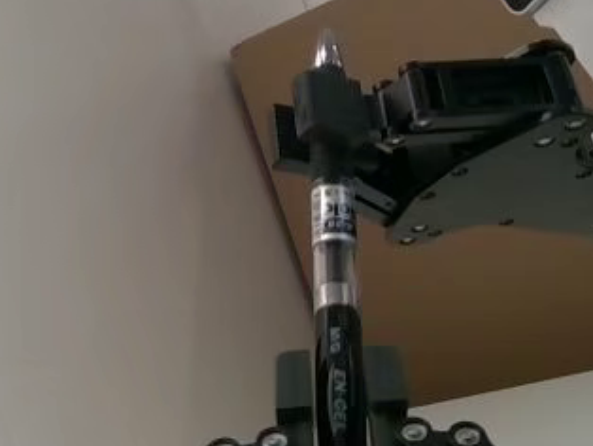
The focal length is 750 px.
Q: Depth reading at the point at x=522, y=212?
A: Approximately 25.9 cm.
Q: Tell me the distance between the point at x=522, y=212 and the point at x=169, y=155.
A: The distance is about 67.6 cm.
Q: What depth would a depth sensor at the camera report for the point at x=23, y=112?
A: The point at x=23, y=112 sits about 69.9 cm away.
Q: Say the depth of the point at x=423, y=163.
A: Maybe 23.5 cm.
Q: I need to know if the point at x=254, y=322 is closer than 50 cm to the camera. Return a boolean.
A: false
